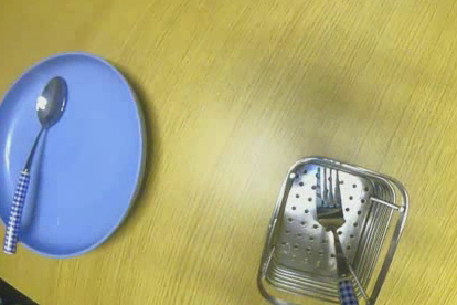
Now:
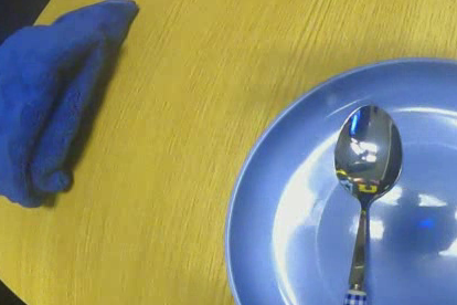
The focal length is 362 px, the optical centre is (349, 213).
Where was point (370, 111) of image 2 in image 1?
[54, 80]
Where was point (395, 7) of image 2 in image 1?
[98, 11]
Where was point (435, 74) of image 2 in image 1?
[78, 60]
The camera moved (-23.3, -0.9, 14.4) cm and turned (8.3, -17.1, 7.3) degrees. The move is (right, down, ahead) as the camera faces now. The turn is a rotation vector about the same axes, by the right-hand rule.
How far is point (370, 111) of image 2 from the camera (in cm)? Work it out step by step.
In image 1: (54, 80)
Lens distortion: too large to triangulate
Depth by eye ≈ 18.5 cm
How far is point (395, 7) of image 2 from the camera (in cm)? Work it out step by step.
In image 1: (98, 11)
Lens distortion: too large to triangulate
Depth by eye ≈ 21.0 cm
